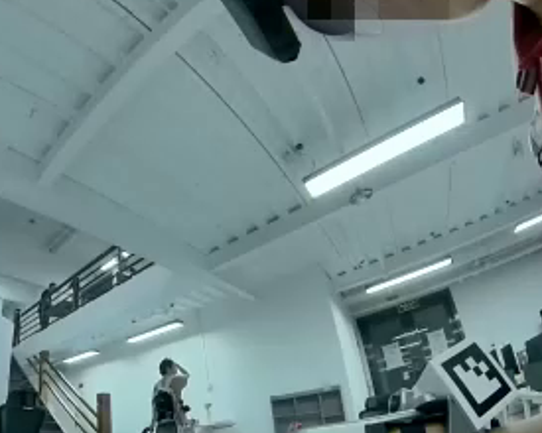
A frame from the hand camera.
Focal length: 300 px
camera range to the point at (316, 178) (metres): 2.2
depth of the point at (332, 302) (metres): 4.1
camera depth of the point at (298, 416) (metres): 3.2
